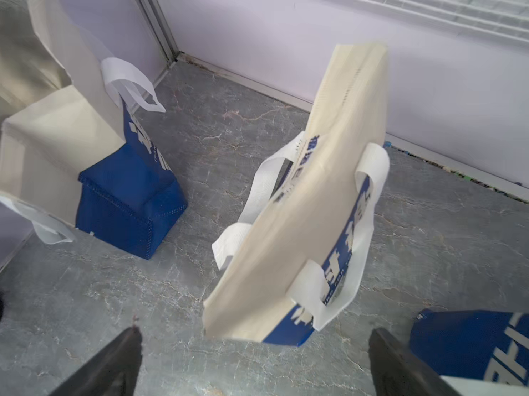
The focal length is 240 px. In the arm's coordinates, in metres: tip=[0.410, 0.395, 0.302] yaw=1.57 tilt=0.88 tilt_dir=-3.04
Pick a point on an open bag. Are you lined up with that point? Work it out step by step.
Open bag: at (56, 147)
Spot straight below the gripper: (268, 334)
Gap right in the image ≈ -0.188 m
Gap up in the image ≈ 0.142 m
Image right, in the arm's axes = (cos(yaw), sin(yaw)) = (cos(1.57), sin(1.57)) = (0.001, 1.000)
Image up, in the arm's axes = (-sin(yaw), cos(yaw)) = (-1.000, 0.001)
Move = gap right × image right + gap up × image up = -0.188 × (0.001, 1.000) + 0.142 × (-1.000, 0.001) = (-0.142, -0.188) m
New position = tip + move = (0.410, 0.395) + (-0.142, -0.188) = (0.268, 0.207) m
Length of the move = √((-0.142)² + (-0.188)²) = 0.236 m
Lined up (within 0.02 m)? 0.236 ≥ 0.02, so no
